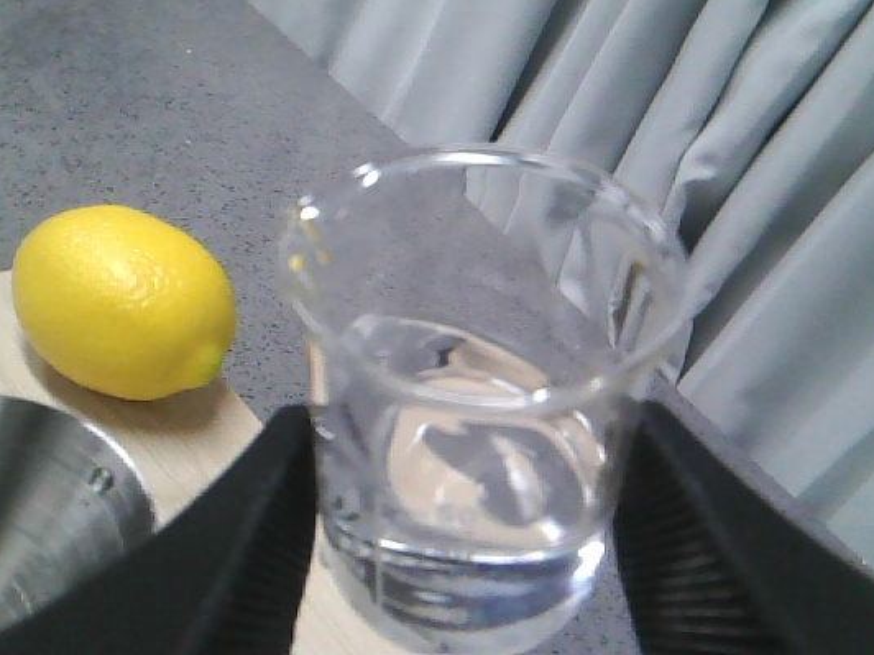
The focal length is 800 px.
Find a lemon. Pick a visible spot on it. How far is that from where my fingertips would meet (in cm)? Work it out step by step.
Where the fingertips would meet: at (482, 462), depth ≈ 11.7 cm
Lemon: at (122, 297), depth ≈ 27.2 cm
Ahead = object depth − fingertip depth = 27.2 − 11.7 = 15.5 cm
Right of the fingertips ≈ -12.0 cm
Down from the fingertips ≈ -1.4 cm
Total distance = √(ahead² + right² + down²) = √(15.5² + (-12.0)² + (-1.4)²) = 19.7 cm
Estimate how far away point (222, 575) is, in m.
0.073
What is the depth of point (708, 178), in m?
0.524
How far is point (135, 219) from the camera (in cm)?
29.7
